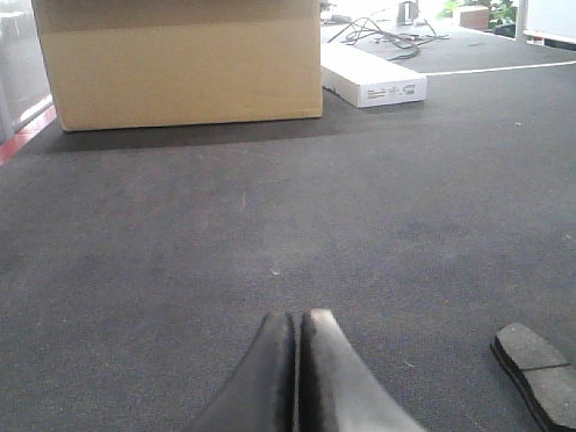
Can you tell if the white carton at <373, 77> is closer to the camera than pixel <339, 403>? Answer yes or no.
No.
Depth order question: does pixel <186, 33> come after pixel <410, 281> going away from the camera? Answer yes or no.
Yes.
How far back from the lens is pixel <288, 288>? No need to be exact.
489 mm.
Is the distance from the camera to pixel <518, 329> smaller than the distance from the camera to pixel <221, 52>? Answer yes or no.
Yes.
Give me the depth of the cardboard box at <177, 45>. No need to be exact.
955 mm.
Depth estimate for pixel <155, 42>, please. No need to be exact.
951 mm.
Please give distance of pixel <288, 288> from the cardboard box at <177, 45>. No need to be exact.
608 mm.
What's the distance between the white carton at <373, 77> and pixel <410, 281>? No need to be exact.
703 mm.
